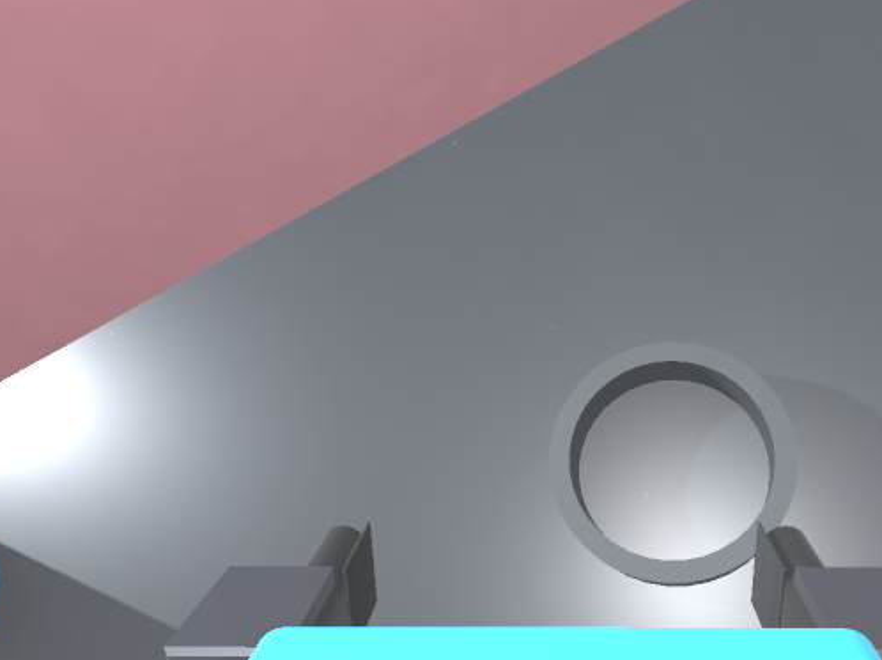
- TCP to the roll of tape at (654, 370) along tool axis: 14.3 cm
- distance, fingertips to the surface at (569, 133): 25.2 cm
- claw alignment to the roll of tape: right by 3.7 cm / up by 0.4 cm
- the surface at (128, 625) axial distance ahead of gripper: 13.2 cm
